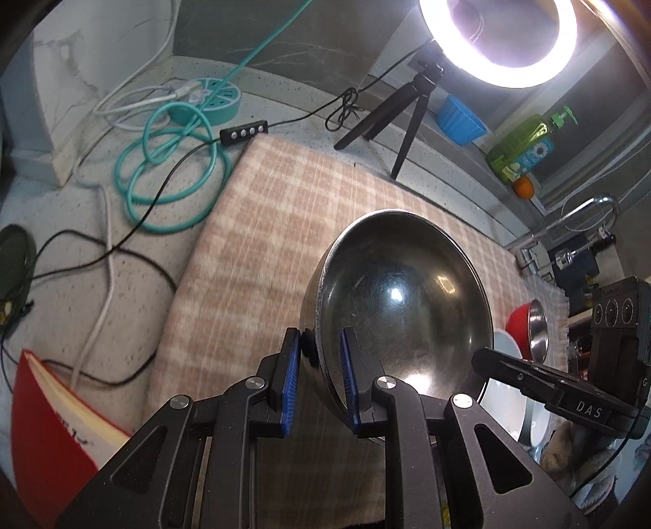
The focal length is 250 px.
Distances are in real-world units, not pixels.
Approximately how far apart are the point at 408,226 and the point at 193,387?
0.625 feet

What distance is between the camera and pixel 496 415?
22.7 cm

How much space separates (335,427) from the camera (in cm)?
18.0

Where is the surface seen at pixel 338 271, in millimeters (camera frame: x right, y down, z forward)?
(10, 1, 152)

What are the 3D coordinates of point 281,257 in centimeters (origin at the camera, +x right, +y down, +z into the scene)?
(-3.6, -1.1, 22.0)

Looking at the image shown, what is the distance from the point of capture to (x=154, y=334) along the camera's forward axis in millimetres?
176

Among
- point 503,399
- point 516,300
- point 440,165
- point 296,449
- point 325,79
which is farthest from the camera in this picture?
point 440,165

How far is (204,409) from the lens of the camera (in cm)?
7.0

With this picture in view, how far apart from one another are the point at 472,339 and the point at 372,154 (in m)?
0.35

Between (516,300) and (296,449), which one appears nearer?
(296,449)

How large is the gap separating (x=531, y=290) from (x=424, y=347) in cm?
49.8

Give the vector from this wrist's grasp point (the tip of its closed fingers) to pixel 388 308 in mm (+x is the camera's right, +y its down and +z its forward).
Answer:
(47, -8, 37)

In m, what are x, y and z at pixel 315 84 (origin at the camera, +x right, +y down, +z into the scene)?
(-0.010, -0.321, 0.347)

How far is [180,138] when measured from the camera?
242mm

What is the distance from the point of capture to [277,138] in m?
0.28

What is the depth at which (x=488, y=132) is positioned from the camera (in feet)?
1.50

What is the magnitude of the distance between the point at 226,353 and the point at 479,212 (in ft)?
1.97

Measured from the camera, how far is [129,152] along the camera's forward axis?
0.731 feet

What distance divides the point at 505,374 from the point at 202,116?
37.6 cm

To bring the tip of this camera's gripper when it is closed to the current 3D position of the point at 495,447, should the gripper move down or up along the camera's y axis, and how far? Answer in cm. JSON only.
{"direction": "down", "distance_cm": 1.7}

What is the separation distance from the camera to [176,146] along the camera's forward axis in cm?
25.1

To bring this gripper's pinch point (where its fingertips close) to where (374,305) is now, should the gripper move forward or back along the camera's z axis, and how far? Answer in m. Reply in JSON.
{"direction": "forward", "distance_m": 0.034}

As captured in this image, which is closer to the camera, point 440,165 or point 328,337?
point 328,337

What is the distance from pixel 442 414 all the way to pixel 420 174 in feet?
1.57

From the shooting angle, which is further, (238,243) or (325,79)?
(325,79)

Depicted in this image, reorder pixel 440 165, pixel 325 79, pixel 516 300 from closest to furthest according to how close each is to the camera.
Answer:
pixel 325 79, pixel 516 300, pixel 440 165

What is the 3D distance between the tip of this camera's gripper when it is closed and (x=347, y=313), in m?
0.03
